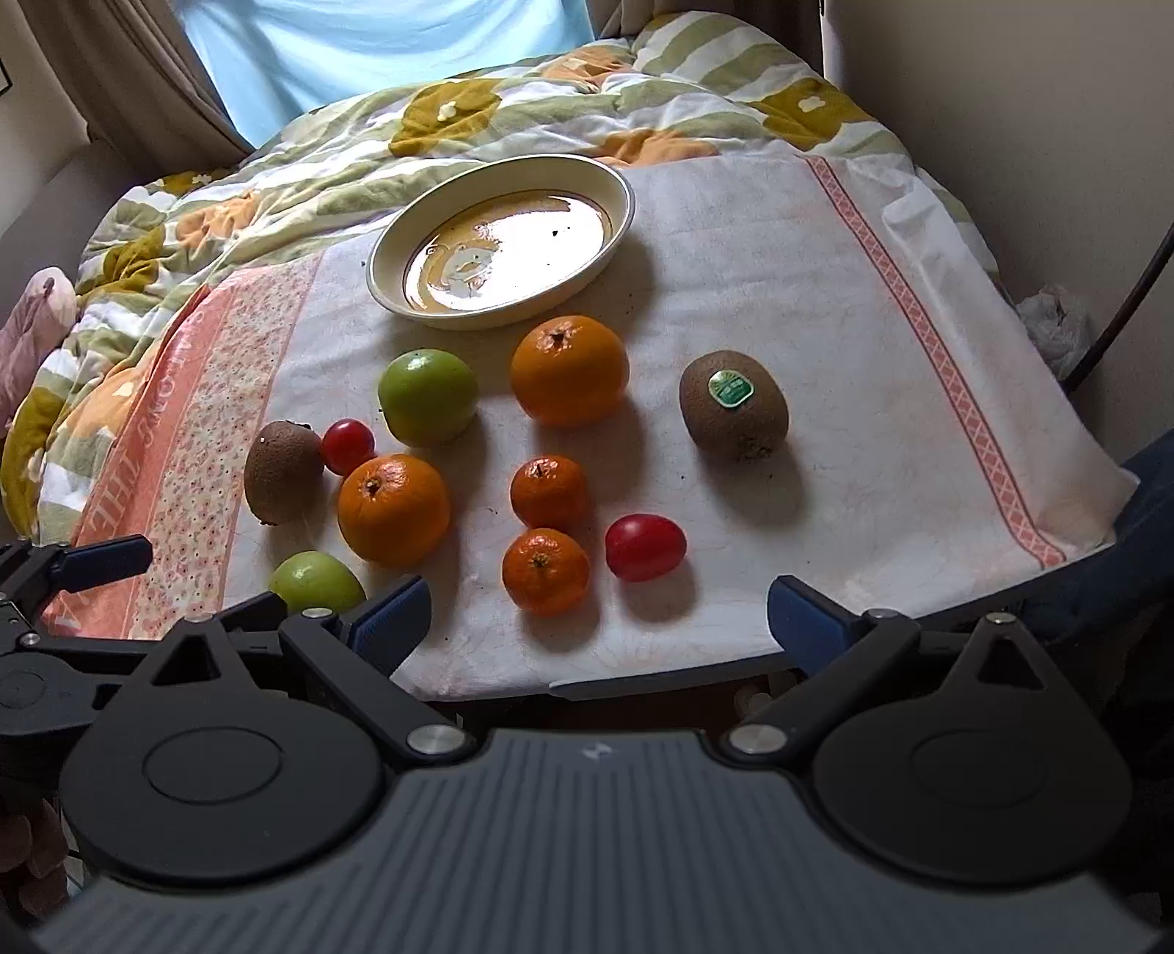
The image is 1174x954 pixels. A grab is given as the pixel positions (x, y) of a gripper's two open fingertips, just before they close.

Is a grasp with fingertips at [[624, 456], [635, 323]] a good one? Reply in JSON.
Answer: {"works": false, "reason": "slips"}

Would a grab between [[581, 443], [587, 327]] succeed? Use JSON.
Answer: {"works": true}

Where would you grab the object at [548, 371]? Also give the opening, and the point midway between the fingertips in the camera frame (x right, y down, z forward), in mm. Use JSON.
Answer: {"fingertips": [[500, 383], [643, 386]], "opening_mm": 79, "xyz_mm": [-13, -36, 291]}

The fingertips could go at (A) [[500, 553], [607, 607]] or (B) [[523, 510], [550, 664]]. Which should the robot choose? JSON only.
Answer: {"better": "A", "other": "blocked"}

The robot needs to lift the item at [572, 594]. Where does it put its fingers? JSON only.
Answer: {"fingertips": [[500, 591], [608, 582]]}

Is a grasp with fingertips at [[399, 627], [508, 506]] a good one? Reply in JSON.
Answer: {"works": false, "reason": "misses"}

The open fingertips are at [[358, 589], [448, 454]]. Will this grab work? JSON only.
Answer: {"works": true}

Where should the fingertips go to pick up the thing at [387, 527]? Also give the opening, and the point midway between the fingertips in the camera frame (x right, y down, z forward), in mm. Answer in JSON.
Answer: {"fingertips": [[354, 578], [455, 466]], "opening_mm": 80, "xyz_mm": [-98, 36, 270]}

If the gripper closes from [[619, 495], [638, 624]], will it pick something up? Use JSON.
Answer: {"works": true}

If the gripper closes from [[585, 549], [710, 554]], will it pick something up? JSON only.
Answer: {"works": false, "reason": "blocked"}

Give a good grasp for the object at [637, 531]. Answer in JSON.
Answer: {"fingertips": [[646, 508], [649, 604]]}

